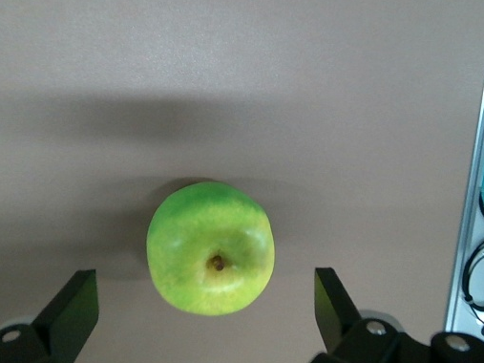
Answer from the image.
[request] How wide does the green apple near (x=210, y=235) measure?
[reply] Around 3.0 inches, I'd say.
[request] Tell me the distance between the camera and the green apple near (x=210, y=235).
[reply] It's 8.4 inches away.
